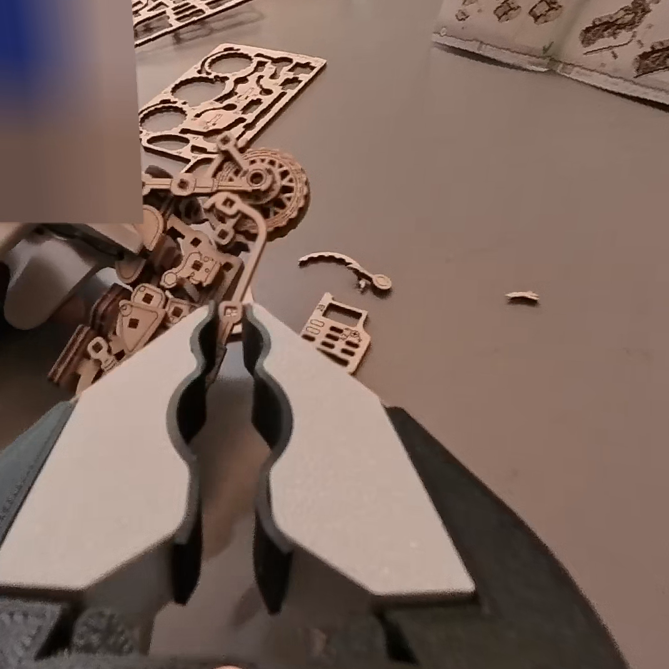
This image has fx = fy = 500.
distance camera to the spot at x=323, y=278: 246 mm
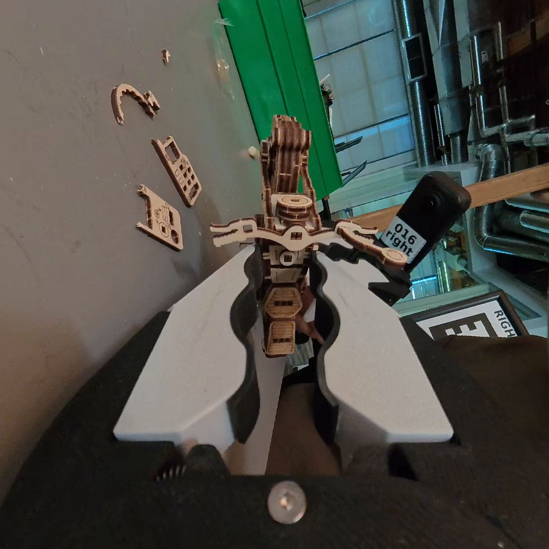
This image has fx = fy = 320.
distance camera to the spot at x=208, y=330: 90 mm
